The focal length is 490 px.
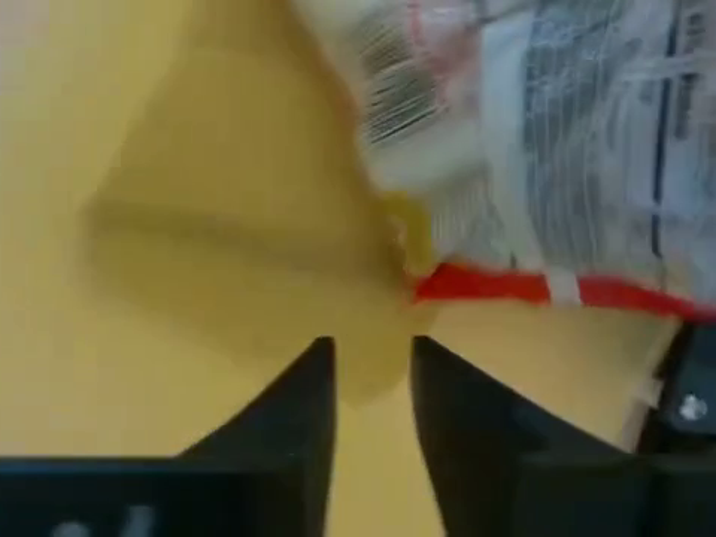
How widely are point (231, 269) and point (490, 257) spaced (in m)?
0.072

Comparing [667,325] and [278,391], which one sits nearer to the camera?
[278,391]

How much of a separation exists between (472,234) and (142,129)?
0.289ft

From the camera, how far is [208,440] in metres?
0.062

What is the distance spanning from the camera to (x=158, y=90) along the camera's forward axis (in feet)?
0.405

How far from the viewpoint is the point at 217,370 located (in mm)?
143

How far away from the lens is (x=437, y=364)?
0.090 meters

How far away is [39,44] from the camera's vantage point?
0.113 metres

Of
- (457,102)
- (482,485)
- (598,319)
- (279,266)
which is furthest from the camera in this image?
(598,319)

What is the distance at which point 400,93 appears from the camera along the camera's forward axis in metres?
0.099

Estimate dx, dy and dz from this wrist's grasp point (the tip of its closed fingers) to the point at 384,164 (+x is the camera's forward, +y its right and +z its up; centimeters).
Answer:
(-0.5, 0.1, 4.1)

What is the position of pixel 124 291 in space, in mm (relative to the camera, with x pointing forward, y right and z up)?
(130, -64, -6)

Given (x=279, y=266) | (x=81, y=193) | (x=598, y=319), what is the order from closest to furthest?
(x=81, y=193) → (x=279, y=266) → (x=598, y=319)

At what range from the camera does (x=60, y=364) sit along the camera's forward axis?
12.8 cm

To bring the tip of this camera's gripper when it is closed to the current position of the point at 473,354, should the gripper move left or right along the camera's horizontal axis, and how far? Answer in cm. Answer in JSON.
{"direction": "right", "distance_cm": 3.6}

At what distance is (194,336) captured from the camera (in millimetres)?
138

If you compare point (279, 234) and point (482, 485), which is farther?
point (279, 234)

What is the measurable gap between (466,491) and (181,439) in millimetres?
99

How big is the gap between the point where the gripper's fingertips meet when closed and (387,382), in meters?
0.056

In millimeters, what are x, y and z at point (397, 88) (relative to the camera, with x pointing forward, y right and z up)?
(99, 8, 36)

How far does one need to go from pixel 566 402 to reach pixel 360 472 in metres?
0.085

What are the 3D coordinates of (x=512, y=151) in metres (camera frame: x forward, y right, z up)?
(0.097, 0.030, 0.023)

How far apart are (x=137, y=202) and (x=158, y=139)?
18 millimetres

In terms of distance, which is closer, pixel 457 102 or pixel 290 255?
pixel 457 102

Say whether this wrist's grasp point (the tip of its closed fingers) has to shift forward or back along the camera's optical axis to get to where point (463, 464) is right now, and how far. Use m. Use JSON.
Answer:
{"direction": "back", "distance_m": 0.034}

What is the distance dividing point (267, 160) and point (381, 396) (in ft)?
0.279

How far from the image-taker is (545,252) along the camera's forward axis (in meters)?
0.102
